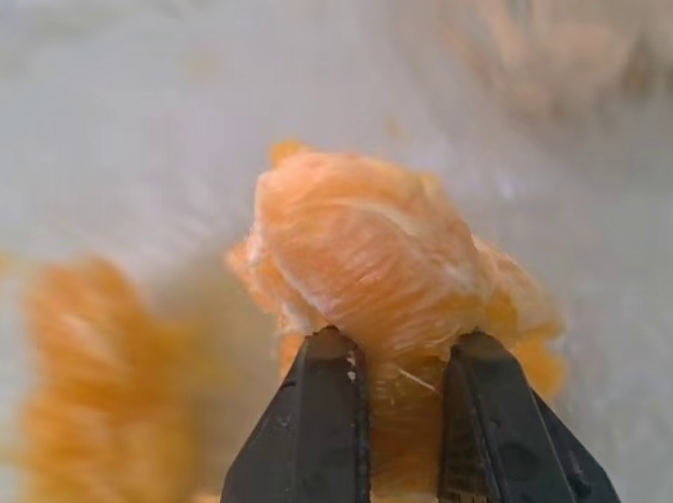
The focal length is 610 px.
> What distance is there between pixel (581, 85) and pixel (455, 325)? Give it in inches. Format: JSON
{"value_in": 4.5}
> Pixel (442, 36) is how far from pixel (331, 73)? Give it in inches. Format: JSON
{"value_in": 1.3}
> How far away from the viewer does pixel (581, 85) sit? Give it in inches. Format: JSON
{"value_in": 6.8}
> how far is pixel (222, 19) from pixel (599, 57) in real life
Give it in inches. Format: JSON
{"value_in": 4.2}
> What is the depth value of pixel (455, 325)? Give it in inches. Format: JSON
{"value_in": 3.4}
